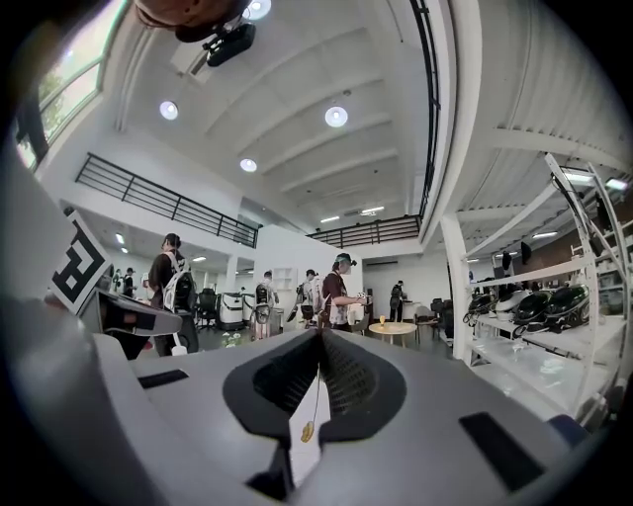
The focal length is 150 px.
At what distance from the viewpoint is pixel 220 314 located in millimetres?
4203

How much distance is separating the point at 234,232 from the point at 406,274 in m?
7.690

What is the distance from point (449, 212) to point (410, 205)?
22.680ft

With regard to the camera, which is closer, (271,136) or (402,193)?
(271,136)

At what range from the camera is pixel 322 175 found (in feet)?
23.691

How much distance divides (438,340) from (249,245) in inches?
310.49

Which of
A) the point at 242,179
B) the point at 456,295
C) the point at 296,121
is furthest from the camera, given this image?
the point at 242,179

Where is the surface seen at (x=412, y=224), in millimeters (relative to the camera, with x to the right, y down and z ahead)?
(3929, -1212, 5653)

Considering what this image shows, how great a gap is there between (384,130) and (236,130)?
19.583 ft

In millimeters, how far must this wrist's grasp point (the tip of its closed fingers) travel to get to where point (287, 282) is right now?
5195

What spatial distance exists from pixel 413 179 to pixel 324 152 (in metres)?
4.436

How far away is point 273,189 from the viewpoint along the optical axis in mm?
8033

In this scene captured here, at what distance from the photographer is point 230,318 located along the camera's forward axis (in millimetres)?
4302

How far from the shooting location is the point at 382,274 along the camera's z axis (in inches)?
252.92

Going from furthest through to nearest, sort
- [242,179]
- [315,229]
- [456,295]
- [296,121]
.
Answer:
1. [315,229]
2. [242,179]
3. [296,121]
4. [456,295]

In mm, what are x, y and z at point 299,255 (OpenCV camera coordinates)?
(-727, 69, 5323)

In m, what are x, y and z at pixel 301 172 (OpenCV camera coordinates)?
(-0.946, -4.202, 7.156)

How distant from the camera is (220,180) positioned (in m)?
5.477

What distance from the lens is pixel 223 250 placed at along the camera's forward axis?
5.235 meters

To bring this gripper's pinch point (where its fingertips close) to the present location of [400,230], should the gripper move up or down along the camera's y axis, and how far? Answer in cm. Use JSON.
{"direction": "up", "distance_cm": 101.5}

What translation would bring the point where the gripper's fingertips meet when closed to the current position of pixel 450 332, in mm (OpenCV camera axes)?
(3209, 1882, 2597)

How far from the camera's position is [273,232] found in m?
6.242

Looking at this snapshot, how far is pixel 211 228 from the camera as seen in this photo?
5.017m

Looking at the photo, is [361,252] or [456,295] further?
[361,252]

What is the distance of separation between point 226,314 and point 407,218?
7.814m

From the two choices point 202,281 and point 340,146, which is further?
point 202,281

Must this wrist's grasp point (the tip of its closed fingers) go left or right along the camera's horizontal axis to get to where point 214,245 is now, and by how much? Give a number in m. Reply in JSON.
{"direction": "left", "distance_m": 3.950}
